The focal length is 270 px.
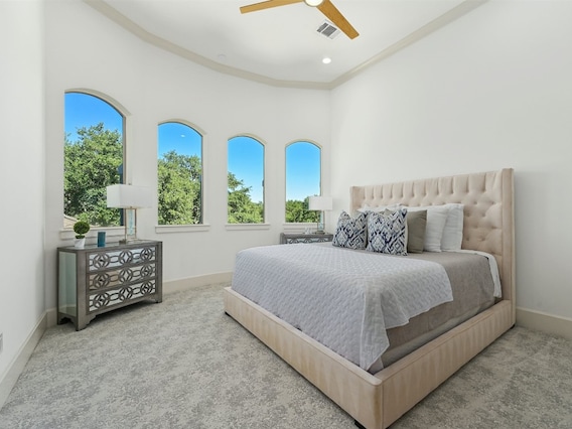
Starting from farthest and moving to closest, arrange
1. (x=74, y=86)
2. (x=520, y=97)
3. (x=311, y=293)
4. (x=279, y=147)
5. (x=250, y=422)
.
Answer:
(x=279, y=147), (x=74, y=86), (x=520, y=97), (x=311, y=293), (x=250, y=422)

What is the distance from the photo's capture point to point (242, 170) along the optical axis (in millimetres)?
4689

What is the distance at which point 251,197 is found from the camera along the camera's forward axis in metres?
4.72

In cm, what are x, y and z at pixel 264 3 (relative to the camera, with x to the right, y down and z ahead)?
(-18, -182, 233)

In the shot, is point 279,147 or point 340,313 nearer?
point 340,313

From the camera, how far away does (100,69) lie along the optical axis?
3186mm

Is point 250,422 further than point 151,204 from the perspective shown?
No

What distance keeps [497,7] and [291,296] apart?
3506mm

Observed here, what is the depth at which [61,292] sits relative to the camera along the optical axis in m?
2.71

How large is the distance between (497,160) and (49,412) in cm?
394

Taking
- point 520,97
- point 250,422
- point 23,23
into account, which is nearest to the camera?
point 250,422

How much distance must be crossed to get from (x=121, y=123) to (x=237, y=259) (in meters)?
2.39

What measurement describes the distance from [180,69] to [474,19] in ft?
12.2

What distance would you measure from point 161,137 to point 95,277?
2143 millimetres

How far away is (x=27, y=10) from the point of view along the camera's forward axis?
2173 millimetres

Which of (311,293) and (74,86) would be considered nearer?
(311,293)

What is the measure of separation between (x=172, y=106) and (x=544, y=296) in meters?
4.80

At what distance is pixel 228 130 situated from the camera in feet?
14.2

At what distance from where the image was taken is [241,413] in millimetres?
1456

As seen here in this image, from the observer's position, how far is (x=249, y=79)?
447 cm

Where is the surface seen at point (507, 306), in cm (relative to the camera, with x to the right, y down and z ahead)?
(199, 83, 230)

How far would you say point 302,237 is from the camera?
434 cm

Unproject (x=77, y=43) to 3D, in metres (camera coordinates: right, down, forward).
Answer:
(-2.21, -1.81, 2.98)
